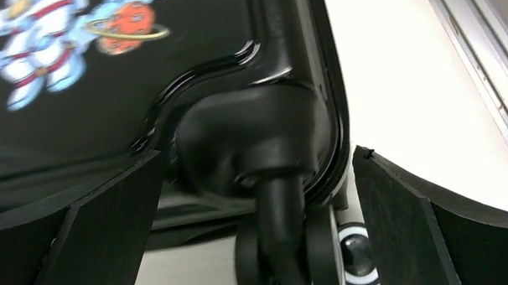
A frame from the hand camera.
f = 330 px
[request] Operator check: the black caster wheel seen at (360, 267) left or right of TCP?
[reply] From what I can see, right.
